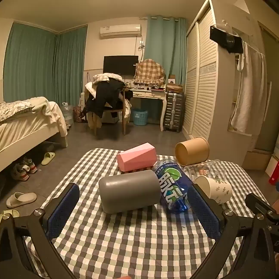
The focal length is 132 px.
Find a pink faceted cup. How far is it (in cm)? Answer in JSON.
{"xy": [136, 157], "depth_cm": 33.4}
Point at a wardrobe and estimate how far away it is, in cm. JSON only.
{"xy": [202, 75], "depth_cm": 142.6}
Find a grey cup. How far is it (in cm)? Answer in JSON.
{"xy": [129, 194], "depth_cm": 20.5}
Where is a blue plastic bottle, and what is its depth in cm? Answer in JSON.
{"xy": [173, 185], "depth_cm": 22.0}
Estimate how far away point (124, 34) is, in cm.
199.3
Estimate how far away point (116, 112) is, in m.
2.331
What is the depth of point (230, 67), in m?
0.816
